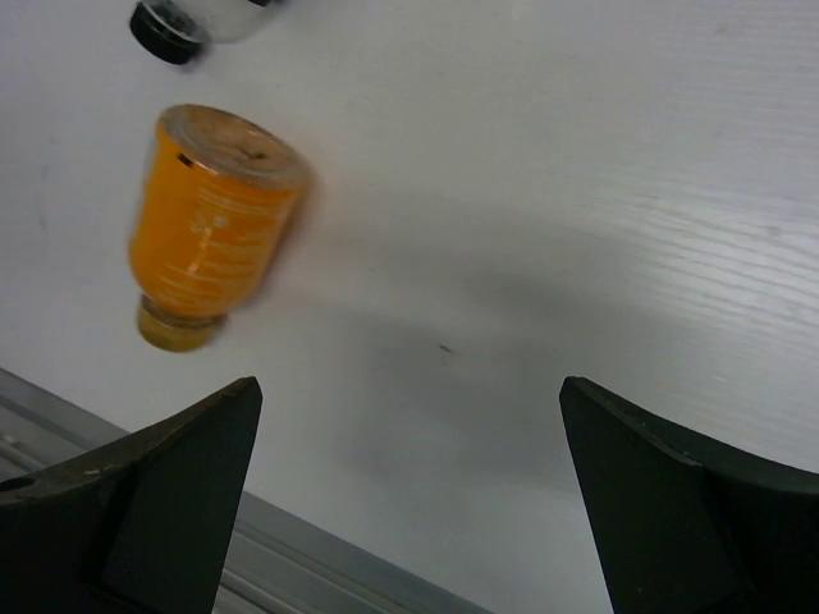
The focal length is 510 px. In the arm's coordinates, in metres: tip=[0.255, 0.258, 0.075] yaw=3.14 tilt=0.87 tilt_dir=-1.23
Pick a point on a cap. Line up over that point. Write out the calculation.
Cap: at (163, 28)
Going straight down, the gripper lands at: (482, 353)
Error right in the image ≈ -0.159 m
Error up in the image ≈ 0.166 m
Image right, in the arm's axes = (cos(yaw), sin(yaw)) = (cos(3.14), sin(3.14)) = (-1.000, 0.002)
Image up, in the arm's axes = (-sin(yaw), cos(yaw)) = (-0.002, -1.000)
Move = error right · image right + error up · image up = -0.159 · (-1.000, 0.002) + 0.166 · (-0.002, -1.000) = (0.159, -0.166) m
New position = tip + move = (0.255, 0.258) + (0.159, -0.166) = (0.414, 0.092) m
Distance to move = √(0.159² + (-0.166)²) = 0.230 m
Lined up before the move (within 0.02 m)? 0.230 ≥ 0.02, so no
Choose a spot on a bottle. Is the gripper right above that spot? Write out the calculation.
Bottle: at (223, 191)
Going straight down, the gripper lands at: (482, 353)
Error right in the image ≈ -0.089 m
Error up in the image ≈ 0.070 m
Image right, in the arm's axes = (cos(yaw), sin(yaw)) = (cos(3.14), sin(3.14)) = (-1.000, 0.002)
Image up, in the arm's axes = (-sin(yaw), cos(yaw)) = (-0.002, -1.000)
Move = error right · image right + error up · image up = -0.089 · (-1.000, 0.002) + 0.070 · (-0.002, -1.000) = (0.089, -0.070) m
New position = tip + move = (0.255, 0.258) + (0.089, -0.070) = (0.344, 0.188) m
Distance to move = √(0.089² + (-0.070)²) = 0.113 m
Lined up (within 0.02 m)? 0.113 ≥ 0.02, so no
